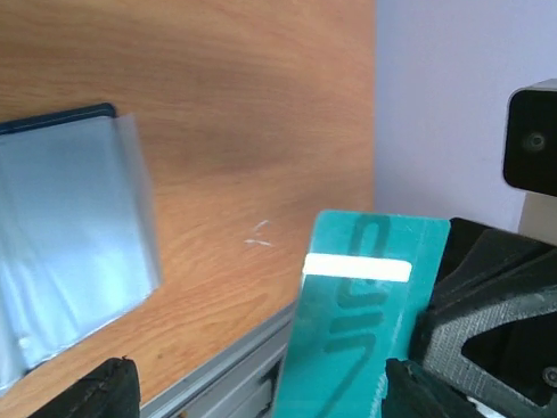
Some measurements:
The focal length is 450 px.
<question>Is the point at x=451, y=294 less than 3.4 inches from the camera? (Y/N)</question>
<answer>N</answer>
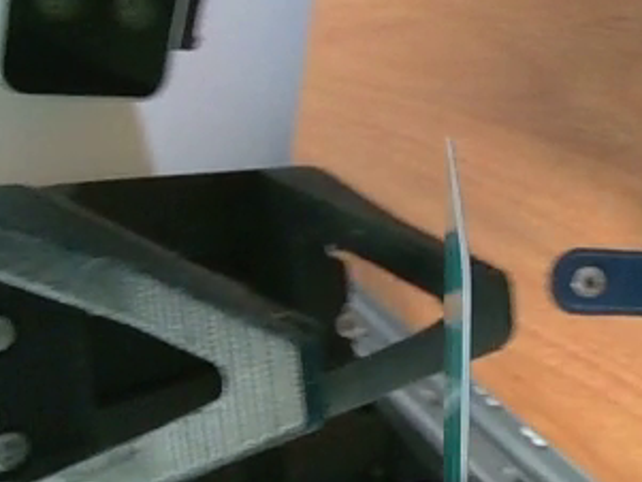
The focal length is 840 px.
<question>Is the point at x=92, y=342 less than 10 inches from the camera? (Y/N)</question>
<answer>Y</answer>
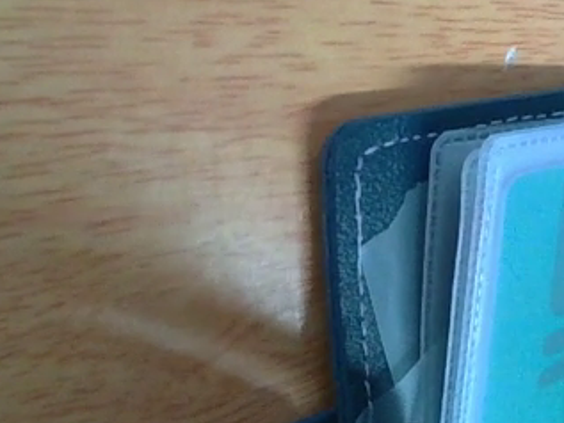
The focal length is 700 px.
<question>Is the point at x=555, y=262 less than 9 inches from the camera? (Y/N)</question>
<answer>Y</answer>
